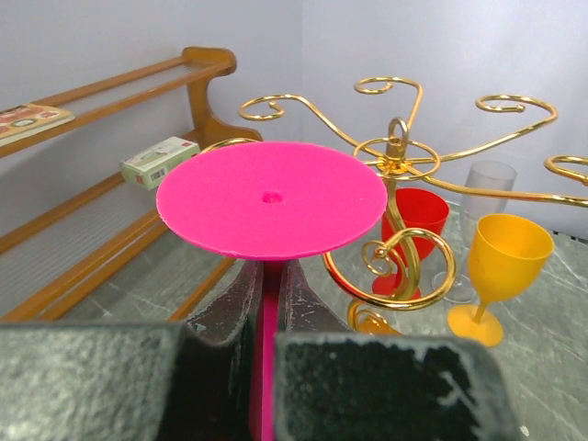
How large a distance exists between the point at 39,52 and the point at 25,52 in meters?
0.017

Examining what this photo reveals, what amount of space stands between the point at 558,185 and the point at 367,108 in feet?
1.370

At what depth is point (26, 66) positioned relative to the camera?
44.8 centimetres

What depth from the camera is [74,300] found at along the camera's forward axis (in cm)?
54.7

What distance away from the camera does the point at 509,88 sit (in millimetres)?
657

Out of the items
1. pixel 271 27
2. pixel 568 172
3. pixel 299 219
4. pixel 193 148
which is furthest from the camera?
pixel 271 27

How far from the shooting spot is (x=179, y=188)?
11.7 centimetres

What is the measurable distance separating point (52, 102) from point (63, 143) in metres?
0.091

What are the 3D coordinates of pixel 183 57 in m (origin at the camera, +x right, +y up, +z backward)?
(-0.190, 0.288, -0.620)

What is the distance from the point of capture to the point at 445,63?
699 mm

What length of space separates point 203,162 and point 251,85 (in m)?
0.717

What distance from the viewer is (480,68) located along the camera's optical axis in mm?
668

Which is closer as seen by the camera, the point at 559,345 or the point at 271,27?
the point at 559,345

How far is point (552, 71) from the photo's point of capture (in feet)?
1.997

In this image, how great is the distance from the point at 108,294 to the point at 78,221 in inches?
5.40

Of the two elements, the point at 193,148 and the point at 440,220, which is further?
the point at 193,148

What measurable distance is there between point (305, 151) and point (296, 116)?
855 mm

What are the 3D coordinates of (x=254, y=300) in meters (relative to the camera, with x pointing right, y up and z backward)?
(-0.009, -0.019, -0.088)

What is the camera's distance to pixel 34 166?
1.612ft

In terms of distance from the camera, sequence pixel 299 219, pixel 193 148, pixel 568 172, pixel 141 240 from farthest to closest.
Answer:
pixel 141 240
pixel 193 148
pixel 568 172
pixel 299 219

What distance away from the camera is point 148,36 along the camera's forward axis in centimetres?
56.3

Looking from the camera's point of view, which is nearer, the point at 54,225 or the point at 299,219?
the point at 299,219

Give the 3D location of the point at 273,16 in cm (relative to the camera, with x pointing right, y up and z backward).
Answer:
(-4.2, 44.0, -75.9)
